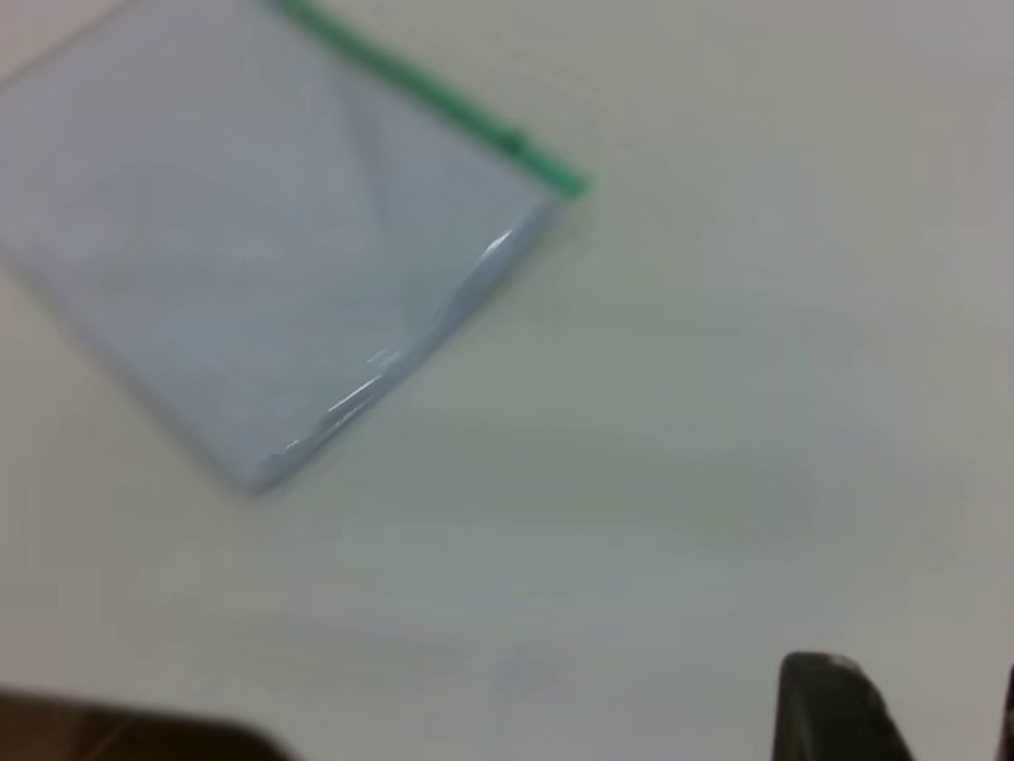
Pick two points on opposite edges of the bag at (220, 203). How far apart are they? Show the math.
Actual size ≈ 23.6 cm
Opposite edges: (85, 340), (375, 48)
Apparent size = √((375 − 85)² + (340 − 48)²) = 412 px
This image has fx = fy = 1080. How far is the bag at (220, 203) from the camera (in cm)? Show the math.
Distance from the camera = focal length × actual size / apparent size = 1080 × 23.6 / 412 = 61.9 cm
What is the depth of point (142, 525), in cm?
51.3
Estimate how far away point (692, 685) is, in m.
0.465
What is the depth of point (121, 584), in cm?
50.1
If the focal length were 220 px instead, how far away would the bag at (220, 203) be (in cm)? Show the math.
Distance from the camera = focal length × actual size / apparent size = 220 × 23.6 / 412 = 12.6 cm
